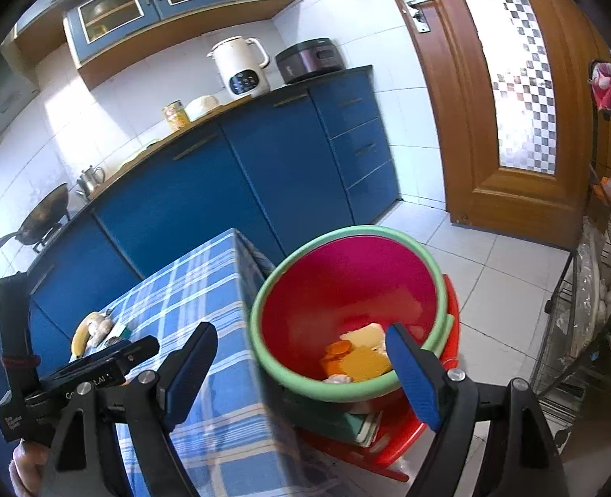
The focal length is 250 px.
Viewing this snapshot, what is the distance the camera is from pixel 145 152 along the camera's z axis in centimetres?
55.9

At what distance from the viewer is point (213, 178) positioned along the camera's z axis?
71.9 cm

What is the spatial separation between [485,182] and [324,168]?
67.8cm

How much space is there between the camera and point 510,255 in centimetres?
77.9

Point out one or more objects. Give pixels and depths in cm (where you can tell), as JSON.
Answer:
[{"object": "red stool", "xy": [406, 439], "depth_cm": 17.1}, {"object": "dark cooker", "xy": [308, 58], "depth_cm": 90.3}, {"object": "wire rack", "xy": [587, 314]}, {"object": "wooden door", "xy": [506, 112]}, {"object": "white kettle", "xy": [240, 68], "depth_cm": 73.6}]

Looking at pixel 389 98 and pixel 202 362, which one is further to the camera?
pixel 389 98

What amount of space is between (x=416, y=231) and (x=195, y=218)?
3.192 ft

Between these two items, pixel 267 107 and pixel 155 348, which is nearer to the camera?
pixel 155 348

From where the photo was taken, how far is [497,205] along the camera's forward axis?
793 mm

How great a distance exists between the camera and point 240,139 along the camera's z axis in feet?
2.40

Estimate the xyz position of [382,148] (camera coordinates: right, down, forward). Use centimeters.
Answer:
(39.1, -51.0, 114.6)

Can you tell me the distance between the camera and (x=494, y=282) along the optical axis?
28.79 inches

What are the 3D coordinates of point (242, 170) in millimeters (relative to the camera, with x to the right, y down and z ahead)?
(-208, -256, 768)

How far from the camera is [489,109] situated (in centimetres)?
59.2

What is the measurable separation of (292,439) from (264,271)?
415mm

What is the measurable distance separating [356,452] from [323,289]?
1.060ft

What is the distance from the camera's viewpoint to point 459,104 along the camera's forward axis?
0.66 m

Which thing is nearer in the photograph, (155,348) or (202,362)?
(202,362)
